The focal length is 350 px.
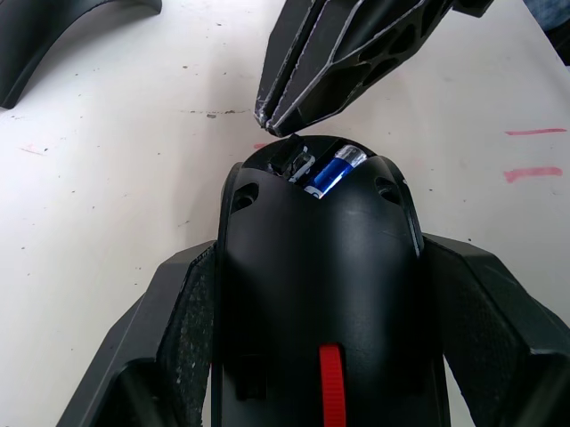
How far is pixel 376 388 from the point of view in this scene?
7.4cm

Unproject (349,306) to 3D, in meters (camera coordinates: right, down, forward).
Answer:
(0.014, 0.021, 0.081)

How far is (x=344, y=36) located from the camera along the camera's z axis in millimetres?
80

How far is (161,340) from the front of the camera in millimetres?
56

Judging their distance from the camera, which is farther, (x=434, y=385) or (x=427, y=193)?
(x=427, y=193)

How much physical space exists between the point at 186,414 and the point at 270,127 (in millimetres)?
75

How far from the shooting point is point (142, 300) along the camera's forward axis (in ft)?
0.212

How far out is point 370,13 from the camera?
0.078 metres

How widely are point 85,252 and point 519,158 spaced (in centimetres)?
16.8

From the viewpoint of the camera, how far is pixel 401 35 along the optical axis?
84 mm

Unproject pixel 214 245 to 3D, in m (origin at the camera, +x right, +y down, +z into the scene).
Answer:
(-0.020, 0.008, 0.094)

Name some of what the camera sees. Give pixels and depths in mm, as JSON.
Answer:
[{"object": "blue cylinder battery", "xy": [334, 170], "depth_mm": 98}]

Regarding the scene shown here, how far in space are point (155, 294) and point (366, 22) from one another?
0.072m

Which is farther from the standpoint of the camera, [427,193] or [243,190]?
[427,193]

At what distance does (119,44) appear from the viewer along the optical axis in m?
0.189

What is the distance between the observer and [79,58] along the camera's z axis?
0.185 meters

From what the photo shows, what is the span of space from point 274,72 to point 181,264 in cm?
5.5
